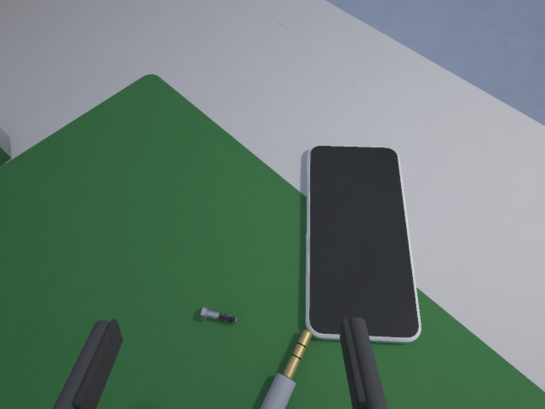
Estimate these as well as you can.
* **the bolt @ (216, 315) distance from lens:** 25cm
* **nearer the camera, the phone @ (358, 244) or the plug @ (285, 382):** the plug
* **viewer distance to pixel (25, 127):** 34cm
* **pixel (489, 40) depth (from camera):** 147cm
